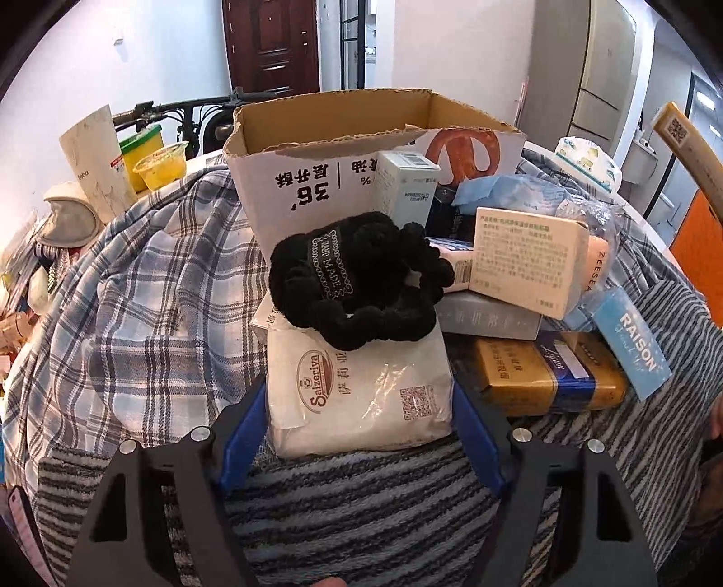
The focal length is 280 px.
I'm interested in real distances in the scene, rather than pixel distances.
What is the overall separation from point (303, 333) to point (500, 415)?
0.262ft

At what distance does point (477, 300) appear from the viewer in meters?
0.121

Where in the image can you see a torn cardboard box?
(343, 136)

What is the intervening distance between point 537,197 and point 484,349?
98 mm

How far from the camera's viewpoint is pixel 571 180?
9.91 inches

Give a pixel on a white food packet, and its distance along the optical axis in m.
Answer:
[356, 389], 0.100 m

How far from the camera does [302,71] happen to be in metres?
2.654

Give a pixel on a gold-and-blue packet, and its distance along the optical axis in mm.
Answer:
(547, 375), 101 mm

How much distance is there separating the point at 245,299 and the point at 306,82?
13.242ft

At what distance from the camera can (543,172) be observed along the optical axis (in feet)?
0.846

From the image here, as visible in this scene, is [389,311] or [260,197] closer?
[389,311]

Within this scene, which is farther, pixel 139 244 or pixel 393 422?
pixel 139 244

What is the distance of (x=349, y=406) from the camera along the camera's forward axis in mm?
98

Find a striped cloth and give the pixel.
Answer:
[362, 510]

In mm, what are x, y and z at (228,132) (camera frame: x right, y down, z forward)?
(-485, -634, 791)

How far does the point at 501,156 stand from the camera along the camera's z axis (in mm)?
172

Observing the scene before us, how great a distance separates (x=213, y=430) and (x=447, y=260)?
11.3 centimetres

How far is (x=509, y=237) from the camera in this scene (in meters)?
0.105

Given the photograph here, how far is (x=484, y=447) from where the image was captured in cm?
7.2

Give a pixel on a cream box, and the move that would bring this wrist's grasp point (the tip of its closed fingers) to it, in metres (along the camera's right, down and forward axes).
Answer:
(524, 258), offset (0.070, -0.055, -0.029)

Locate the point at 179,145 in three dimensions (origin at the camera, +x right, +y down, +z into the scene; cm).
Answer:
(-25.2, -22.3, 27.7)

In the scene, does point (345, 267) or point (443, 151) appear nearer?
point (345, 267)

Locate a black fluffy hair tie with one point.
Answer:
(356, 280)
